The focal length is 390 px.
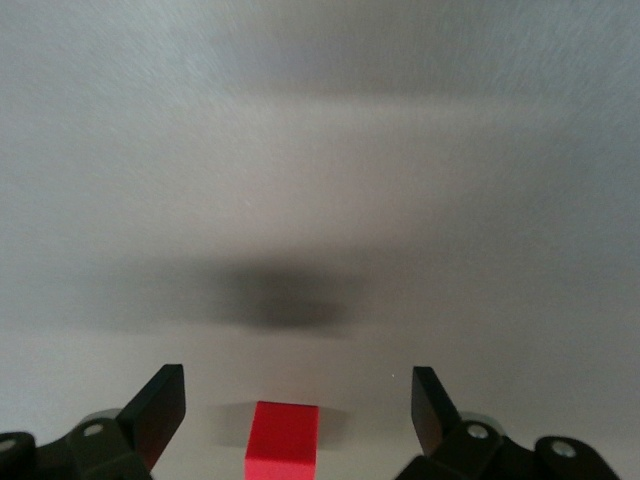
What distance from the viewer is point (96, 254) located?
166 millimetres

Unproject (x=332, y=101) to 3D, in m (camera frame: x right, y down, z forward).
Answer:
(0.003, -0.049, 0.134)

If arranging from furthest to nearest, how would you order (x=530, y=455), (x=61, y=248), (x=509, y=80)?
(x=61, y=248) → (x=509, y=80) → (x=530, y=455)

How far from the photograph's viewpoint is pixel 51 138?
0.471 feet

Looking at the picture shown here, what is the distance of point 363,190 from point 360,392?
0.105m

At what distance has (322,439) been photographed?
8.24 inches

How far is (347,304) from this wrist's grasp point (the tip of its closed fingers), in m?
0.042

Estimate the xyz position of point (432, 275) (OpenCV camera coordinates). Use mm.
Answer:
(46, 13, 164)

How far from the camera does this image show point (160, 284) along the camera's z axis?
0.566 ft

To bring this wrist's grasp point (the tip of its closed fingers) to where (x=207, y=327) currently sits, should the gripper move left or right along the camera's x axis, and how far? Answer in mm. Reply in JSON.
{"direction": "left", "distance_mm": 44}

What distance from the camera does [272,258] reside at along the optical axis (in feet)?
0.537

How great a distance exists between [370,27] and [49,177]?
5.21 inches

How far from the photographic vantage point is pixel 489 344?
17.8 cm

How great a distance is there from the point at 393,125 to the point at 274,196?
0.052 m

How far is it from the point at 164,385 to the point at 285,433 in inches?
2.97

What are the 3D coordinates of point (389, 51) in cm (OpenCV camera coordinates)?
(2.2, -6.3, 12.6)

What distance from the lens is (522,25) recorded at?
121 mm

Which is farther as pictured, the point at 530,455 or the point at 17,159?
the point at 17,159

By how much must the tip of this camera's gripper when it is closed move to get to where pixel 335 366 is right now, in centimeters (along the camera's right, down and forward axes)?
(1.6, -0.3, 2.3)

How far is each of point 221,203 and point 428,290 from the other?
0.309ft

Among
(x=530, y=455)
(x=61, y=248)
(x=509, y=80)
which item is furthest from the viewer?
(x=61, y=248)

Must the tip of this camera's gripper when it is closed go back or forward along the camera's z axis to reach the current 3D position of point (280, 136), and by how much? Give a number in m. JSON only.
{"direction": "back", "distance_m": 0.024}

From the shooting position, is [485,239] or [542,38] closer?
[542,38]

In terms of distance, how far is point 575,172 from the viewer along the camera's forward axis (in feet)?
0.461

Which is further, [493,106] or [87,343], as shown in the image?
[87,343]

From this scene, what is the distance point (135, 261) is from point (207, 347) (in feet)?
0.174

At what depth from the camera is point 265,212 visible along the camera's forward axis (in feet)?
0.508
